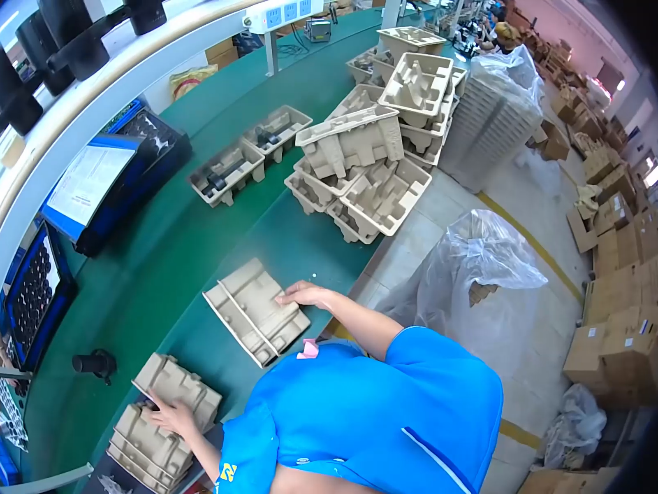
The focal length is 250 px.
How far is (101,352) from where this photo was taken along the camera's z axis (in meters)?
0.504

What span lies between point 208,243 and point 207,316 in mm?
244

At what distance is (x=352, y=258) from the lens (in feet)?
2.388

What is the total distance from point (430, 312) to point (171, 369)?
0.823m

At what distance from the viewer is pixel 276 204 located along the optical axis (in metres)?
0.787

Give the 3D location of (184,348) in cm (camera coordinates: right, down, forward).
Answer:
(-40.2, 28.8, 58.9)

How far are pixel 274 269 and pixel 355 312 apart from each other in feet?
1.155

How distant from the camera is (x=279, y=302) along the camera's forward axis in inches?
22.61

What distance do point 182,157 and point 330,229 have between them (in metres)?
0.627

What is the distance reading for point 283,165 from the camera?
2.744 feet

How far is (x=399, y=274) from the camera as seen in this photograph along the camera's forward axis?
1.503 metres

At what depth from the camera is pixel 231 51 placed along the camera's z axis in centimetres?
167.7

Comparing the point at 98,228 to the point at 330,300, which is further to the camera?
the point at 98,228

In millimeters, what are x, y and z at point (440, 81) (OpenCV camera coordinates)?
(279, -393, 467)

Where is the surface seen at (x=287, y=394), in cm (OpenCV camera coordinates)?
(-4.3, 16.5, 24.6)

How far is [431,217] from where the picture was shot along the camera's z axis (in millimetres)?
1695

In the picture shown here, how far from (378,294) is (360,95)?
1.055 meters

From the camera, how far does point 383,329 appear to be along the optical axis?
0.424 metres

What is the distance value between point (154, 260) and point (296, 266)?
1.600ft
